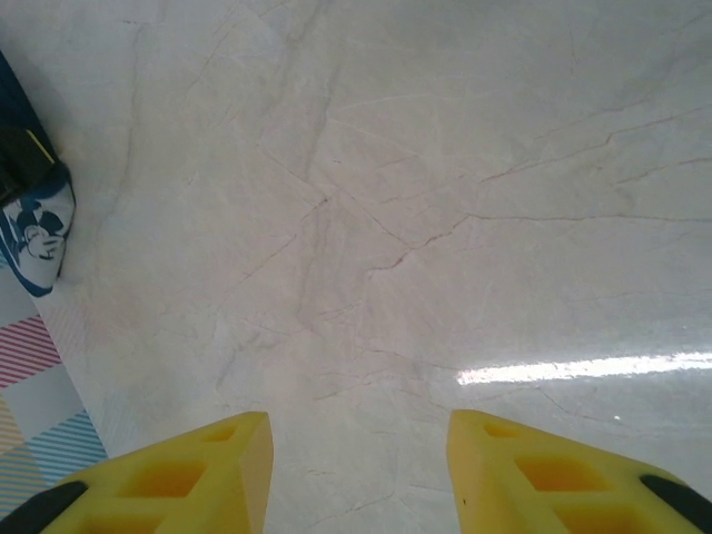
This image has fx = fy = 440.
The segment joining the counter at (445, 223) and the point at (672, 215) has a length of 3.4 inches.
The distance from the camera to the counter at (445, 223) comes out to 8.0 inches.
From the lens, the point at (167, 247) is about 14.2 inches away.
The direct distance between the point at (292, 388) and the point at (617, 317) works out to 8.7 inches.
Seen from the camera, the point at (617, 317) lies at a depth of 6.7 inches.
In camera coordinates, the point at (277, 234) has a depth of 10.8 inches.
The distance between the lens and the point at (605, 364) is 7.1 inches.
Ranking the point at (292, 388) and the point at (452, 83) by depth, the farther comes out as the point at (292, 388).
